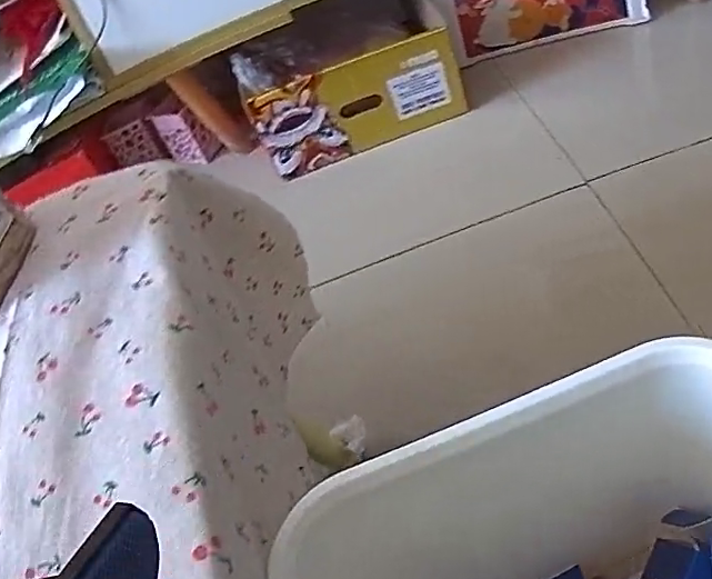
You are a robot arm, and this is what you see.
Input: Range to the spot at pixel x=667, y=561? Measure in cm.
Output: Approximately 32.3 cm.
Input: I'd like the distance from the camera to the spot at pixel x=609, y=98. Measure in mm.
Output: Looks like 835 mm.
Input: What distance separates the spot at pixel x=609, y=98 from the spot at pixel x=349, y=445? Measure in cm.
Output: I'd say 57.2 cm.
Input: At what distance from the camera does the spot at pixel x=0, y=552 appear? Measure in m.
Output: Its depth is about 0.249 m.
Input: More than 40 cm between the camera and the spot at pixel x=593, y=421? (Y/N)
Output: N
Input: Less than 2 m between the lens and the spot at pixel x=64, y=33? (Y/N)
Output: Y
